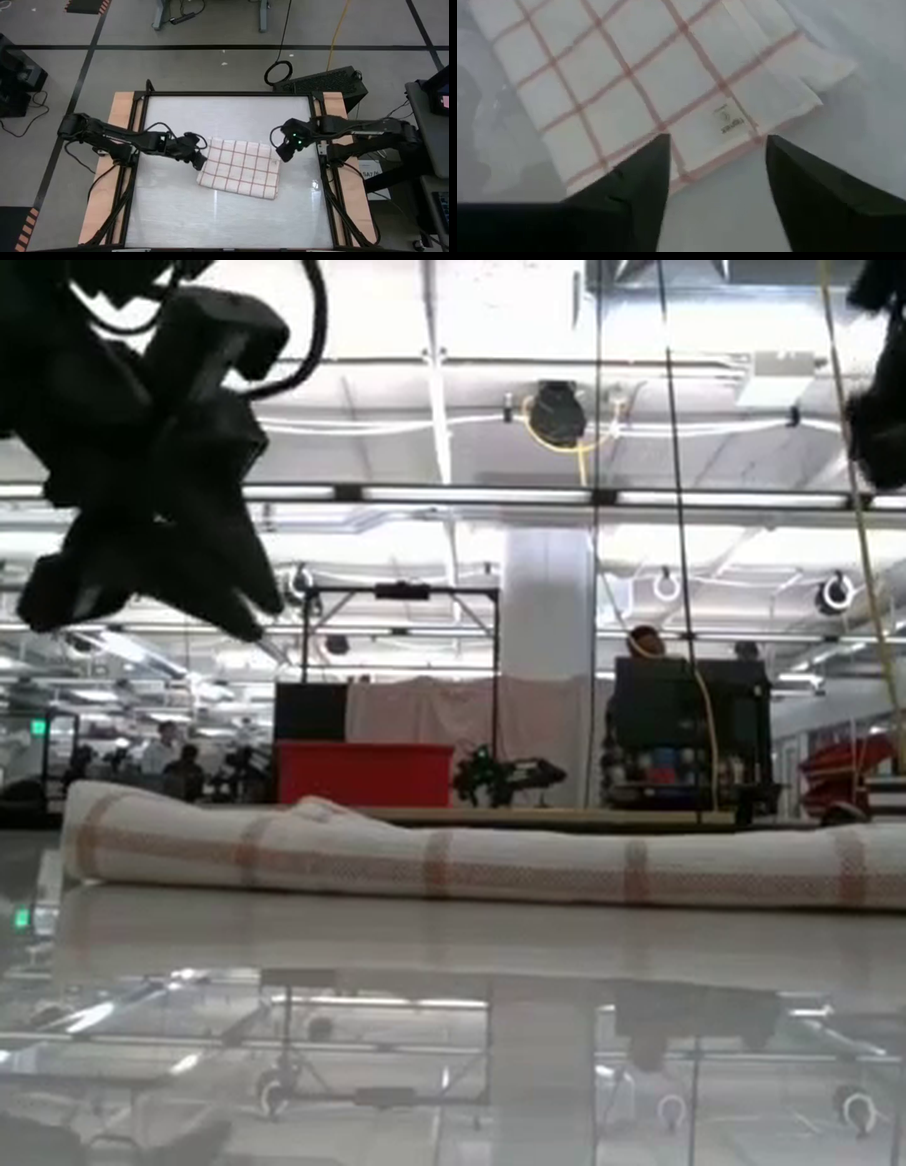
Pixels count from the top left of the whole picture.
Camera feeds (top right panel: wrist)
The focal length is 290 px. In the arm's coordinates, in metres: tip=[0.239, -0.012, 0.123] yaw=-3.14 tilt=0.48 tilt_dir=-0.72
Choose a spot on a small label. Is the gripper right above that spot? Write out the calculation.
Small label: pixel (732, 126)
Spot straight below the gripper: (766, 110)
Offset right in the picture ≈ -0.028 m
Offset up in the picture ≈ -0.014 m
Picture right, in the arm's axes = (cos(yaw), sin(yaw)) = (cos(-3.14), sin(-3.14)) = (-1.000, -0.002)
Picture up, in the arm's axes = (-sin(yaw), cos(yaw)) = (0.002, -1.000)
Move = offset right * picture right + offset up * picture up = -0.028 * (-1.000, -0.002) + (-0.014) * (0.002, -1.000) = (0.028, 0.014) m
Target = tip + move = (0.239, -0.012) + (0.028, 0.014) = (0.267, 0.002) m
Length of the move = sqrt(0.028^2 + 0.014^2) = 0.031 m
Lined up (within 0.02 m)? 0.031 >= 0.02, so no
